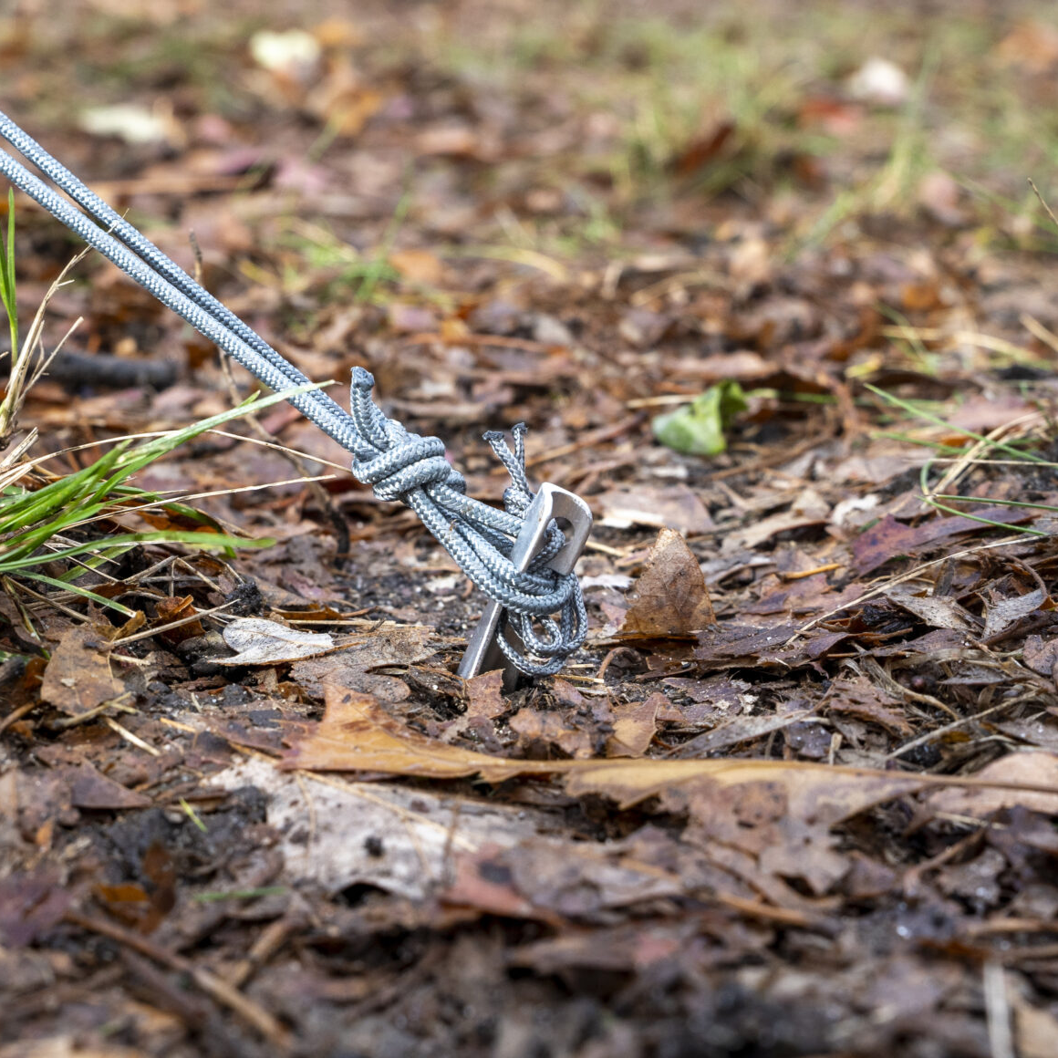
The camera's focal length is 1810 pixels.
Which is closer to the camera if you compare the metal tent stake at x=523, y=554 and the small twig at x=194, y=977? The small twig
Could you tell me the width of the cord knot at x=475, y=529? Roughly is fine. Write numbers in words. Two centimetres
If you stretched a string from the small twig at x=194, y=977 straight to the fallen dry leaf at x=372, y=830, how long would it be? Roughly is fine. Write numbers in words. Four centimetres
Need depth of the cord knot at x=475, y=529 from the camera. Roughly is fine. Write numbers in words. Thirty-six centimetres
